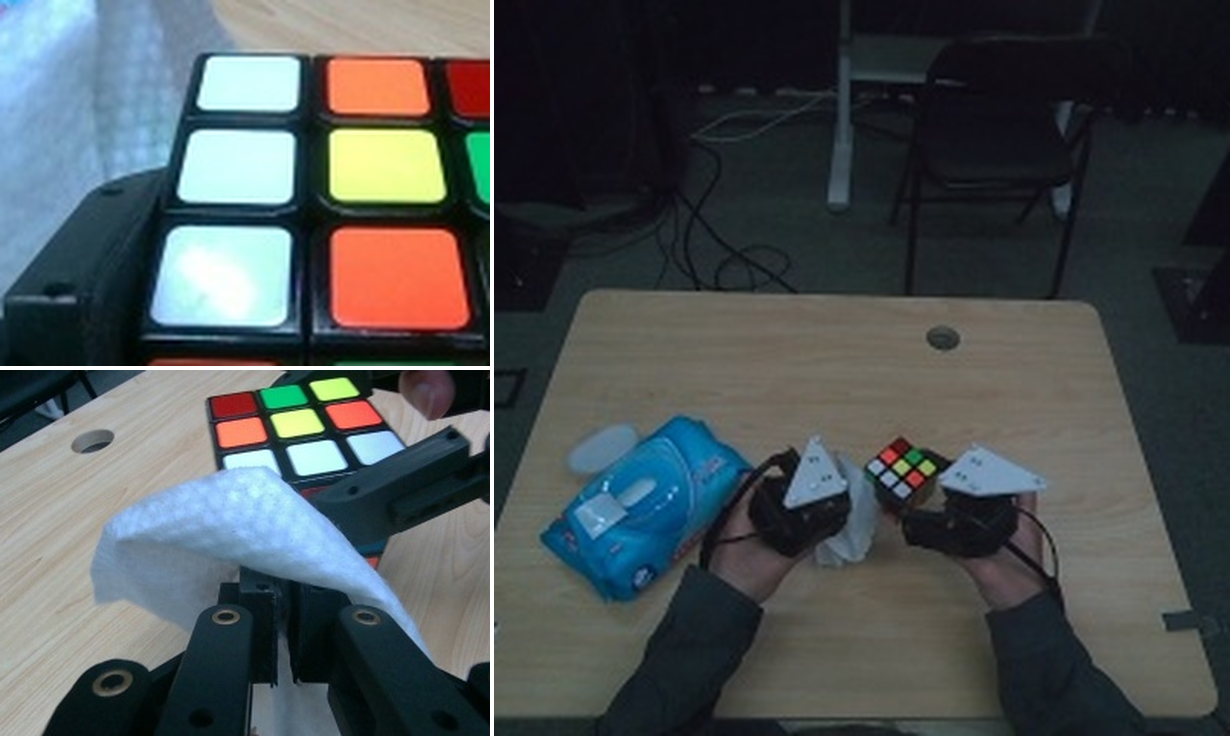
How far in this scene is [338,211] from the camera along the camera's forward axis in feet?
0.254

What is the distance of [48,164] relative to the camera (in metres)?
0.116

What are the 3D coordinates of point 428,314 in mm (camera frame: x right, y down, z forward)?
(18, 13, 70)

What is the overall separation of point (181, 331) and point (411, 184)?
1.14 inches

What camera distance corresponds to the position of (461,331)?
0.232 ft

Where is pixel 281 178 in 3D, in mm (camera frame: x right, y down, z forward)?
(4, -1, 81)

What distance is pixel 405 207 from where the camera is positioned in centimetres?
7.7

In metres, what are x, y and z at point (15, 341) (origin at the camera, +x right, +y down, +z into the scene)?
(-0.020, 0.014, 0.064)

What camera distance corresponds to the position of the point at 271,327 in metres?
0.072

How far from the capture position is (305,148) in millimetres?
85

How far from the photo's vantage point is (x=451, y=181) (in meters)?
0.079

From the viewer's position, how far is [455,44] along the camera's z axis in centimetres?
38.7

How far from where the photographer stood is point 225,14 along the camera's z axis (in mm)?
411

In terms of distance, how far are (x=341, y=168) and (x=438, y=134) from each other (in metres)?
0.013
